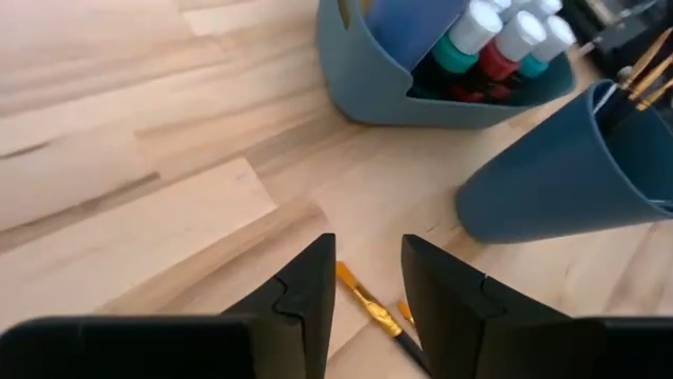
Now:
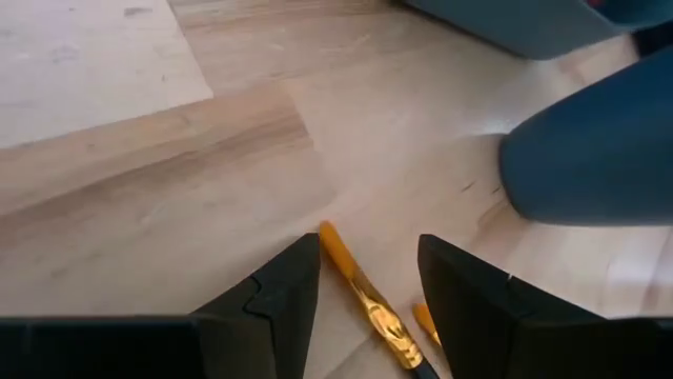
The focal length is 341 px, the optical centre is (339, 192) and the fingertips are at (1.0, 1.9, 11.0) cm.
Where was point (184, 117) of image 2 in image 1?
[265, 221]
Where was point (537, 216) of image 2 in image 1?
[489, 238]
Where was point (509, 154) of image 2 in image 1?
[464, 198]
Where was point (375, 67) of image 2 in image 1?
[363, 167]
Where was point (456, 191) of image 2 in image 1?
[424, 231]
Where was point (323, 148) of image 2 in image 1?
[335, 221]
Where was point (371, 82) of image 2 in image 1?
[362, 175]
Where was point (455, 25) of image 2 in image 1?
[415, 126]
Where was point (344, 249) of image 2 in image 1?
[350, 274]
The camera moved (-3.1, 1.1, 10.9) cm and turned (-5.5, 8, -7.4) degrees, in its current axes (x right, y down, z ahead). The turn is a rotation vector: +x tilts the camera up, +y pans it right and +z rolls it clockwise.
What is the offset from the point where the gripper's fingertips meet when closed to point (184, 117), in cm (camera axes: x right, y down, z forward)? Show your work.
Match in image 1: (265, 221)
Lens distortion: small
Without the rotation = (265, 221) rotated by (5.5, -8, 7.4) degrees = (212, 175)
Disparity in y = 175 - 117 = 58 px
Pixels from centre = 175 - 192 = -17 px
Depth = (focal length × move down - pixels from centre × move ahead) / disparity = (341 × 1.1 - (-17) × 10.9) / 58 = (375.1 - (-185.3)) / 58 = 560.4 / 58 = 9.7 cm
Right of the camera = (x - centre x) × depth / focal length = (184 - 339) × 9.7 / 341 = -4.4 cm
Down from the camera = (y - centre y) × depth / focal length = (117 - 192) × 9.7 / 341 = -2.1 cm
Offset = (right, down, depth) - fingertips = (-4.4, -2.1, 9.7) - (1.0, 1.9, 11.0) = (-5.4, -4.0, -1.3) cm
Is that point where the fingertips would close? no
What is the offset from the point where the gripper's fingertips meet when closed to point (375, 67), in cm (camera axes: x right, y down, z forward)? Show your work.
Match in image 1: (363, 167)
Lens distortion: small
Without the rotation = (363, 167) rotated by (5.5, -8, 7.4) degrees = (321, 134)
Disparity in y = 134 - 67 = 67 px
Pixels from centre = 134 - 192 = -58 px
Depth = (focal length × move down - pixels from centre × move ahead) / disparity = (341 × 1.1 - (-58) × 10.9) / 67 = (375.1 - (-632.2)) / 67 = 1007.3 / 67 = 15.0 cm
Right of the camera = (x - centre x) × depth / focal length = (375 - 339) × 15.0 / 341 = 1.6 cm
Down from the camera = (y - centre y) × depth / focal length = (67 - 192) × 15.0 / 341 = -5.5 cm
Offset = (right, down, depth) - fingertips = (1.6, -5.5, 15.0) - (1.0, 1.9, 11.0) = (0.6, -7.4, 4.0) cm
Is that point where the fingertips would close? no
